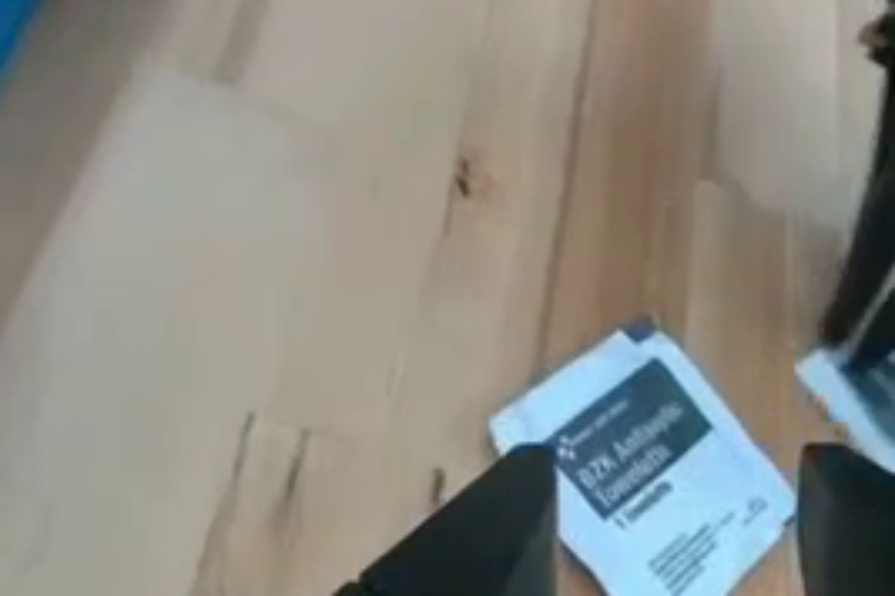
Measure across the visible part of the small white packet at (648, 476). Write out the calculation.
True span ≈ 5.6 cm
Edge pixels: (568, 369), (731, 586)
Span in pixels = √((731 − 568)² + (586 − 369)²) = 271 px
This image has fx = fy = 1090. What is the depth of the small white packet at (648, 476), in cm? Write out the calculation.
Depth = focal length × true span ÷ span in pixels = 1090 × 5.6 ÷ 271 = 22.5 cm
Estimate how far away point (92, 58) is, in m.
0.22
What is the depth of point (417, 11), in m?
0.27
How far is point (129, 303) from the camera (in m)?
0.20
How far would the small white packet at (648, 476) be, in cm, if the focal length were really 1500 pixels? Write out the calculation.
Depth = focal length × true span ÷ span in pixels = 1500 × 5.6 ÷ 271 = 31.0 cm
